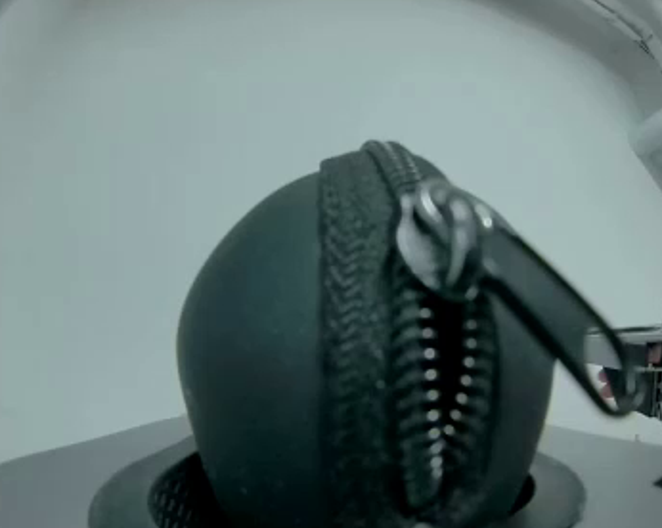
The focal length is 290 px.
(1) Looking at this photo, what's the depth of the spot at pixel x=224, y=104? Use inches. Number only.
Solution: 29.7
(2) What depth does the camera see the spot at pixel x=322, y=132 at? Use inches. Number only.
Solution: 29.8
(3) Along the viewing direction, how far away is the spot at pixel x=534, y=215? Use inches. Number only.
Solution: 30.7
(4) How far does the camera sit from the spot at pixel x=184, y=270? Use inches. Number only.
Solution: 24.6
